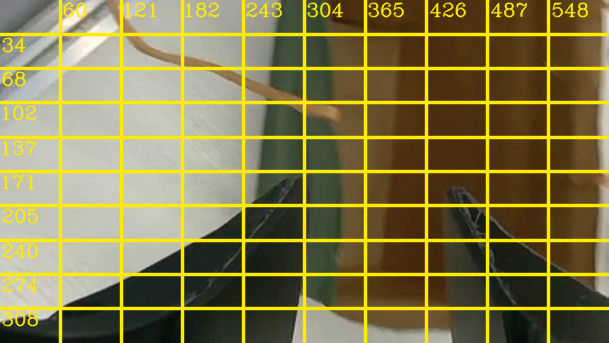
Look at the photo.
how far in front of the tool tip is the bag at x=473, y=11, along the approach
around 0.222 m
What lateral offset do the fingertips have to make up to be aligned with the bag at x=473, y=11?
right by 0.052 m
